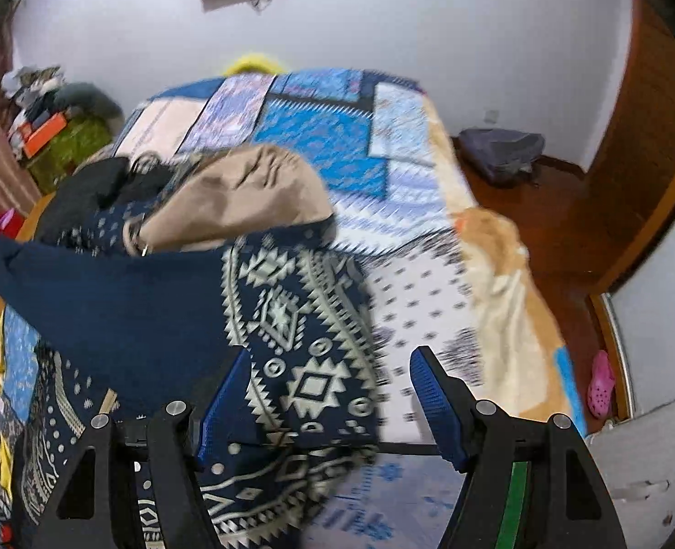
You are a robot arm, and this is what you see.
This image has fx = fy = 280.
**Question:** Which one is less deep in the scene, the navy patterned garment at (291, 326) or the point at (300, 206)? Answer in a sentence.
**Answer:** That would be the navy patterned garment at (291, 326).

